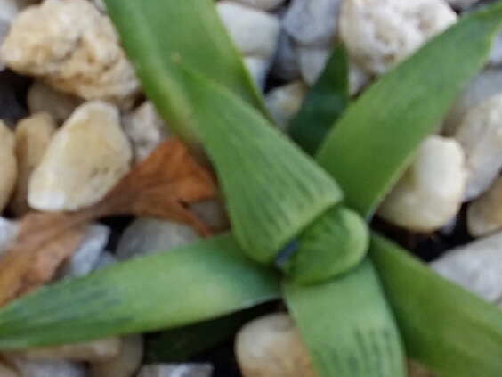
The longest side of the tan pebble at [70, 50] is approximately 1.8 cm.
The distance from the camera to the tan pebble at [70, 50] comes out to 20.7 cm.
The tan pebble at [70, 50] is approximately 1.2 cm in width.
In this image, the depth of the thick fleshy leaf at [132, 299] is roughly 18.7 cm.
